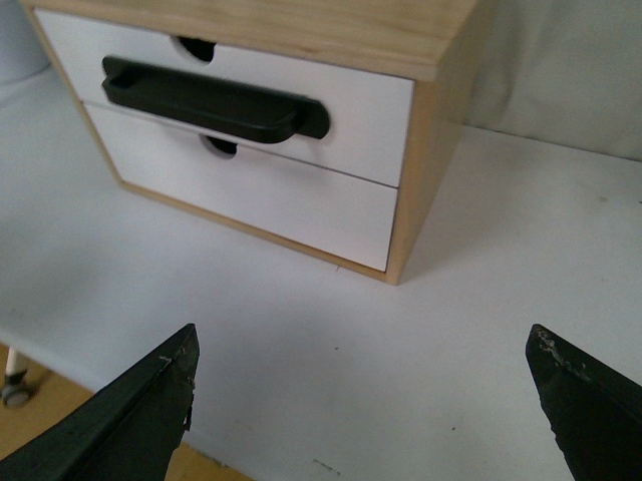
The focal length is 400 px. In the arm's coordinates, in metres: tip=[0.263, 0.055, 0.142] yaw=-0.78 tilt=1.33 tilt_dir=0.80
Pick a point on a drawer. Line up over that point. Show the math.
Drawer: pixel (361, 111)
Where the gripper would land: below the picture
Error right in the picture ≈ 0.017 m
Error up in the picture ≈ 0.182 m
Picture right, in the arm's axes = (cos(yaw), sin(yaw)) = (cos(-0.78), sin(-0.78)) = (0.711, -0.703)
Picture up, in the arm's axes = (-sin(yaw), cos(yaw)) = (0.703, 0.711)
Move = error right * picture right + error up * picture up = 0.017 * (0.711, -0.703) + 0.182 * (0.703, 0.711) = (0.140, 0.117) m
Goal = tip + move = (0.263, 0.055) + (0.140, 0.117) = (0.403, 0.172) m
Length of the move = sqrt(0.140^2 + 0.117^2) = 0.182 m
Already lined up (within 0.02 m)? 0.182 >= 0.02, so no
